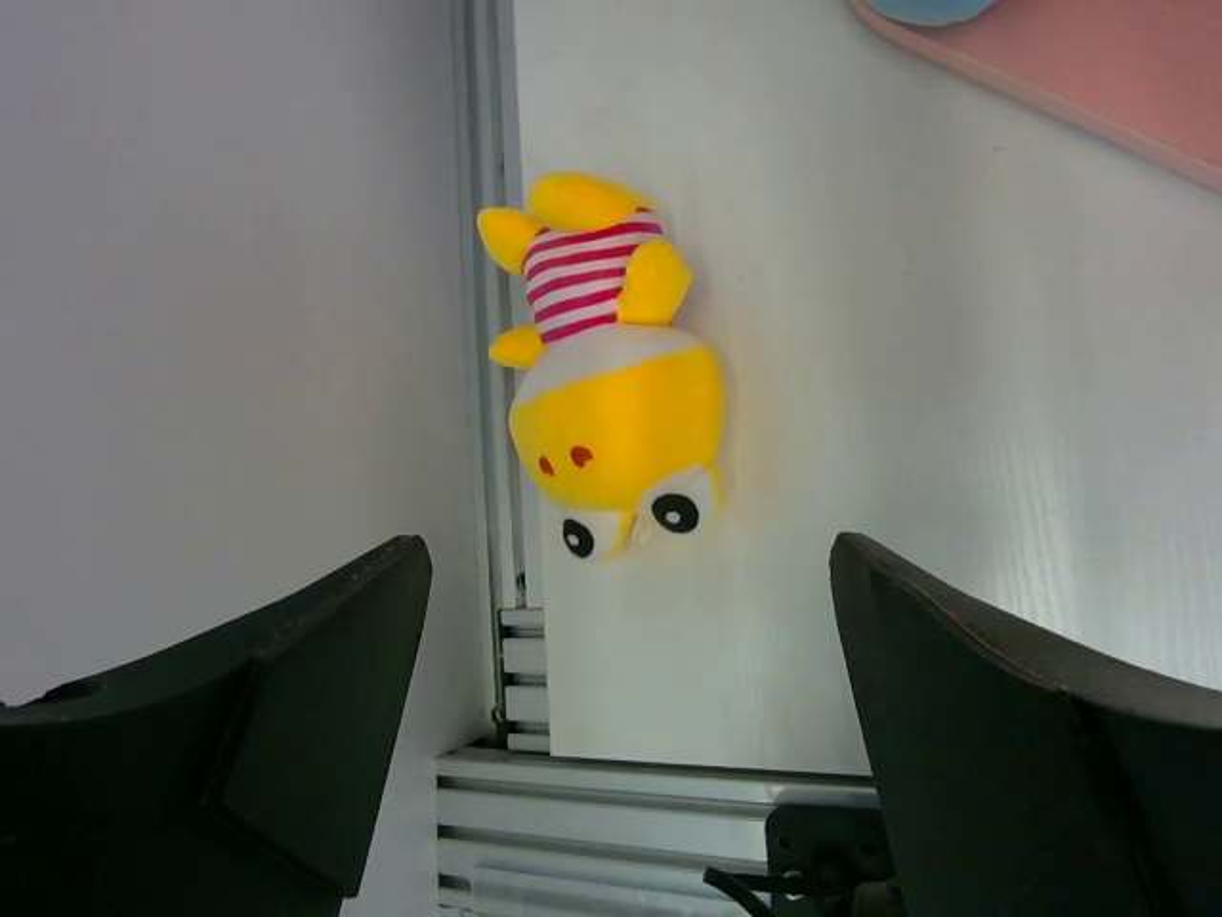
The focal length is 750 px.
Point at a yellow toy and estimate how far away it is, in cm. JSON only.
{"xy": [617, 405], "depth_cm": 34.6}
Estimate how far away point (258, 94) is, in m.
0.39
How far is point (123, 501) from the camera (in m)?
0.31
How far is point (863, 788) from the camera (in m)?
0.37
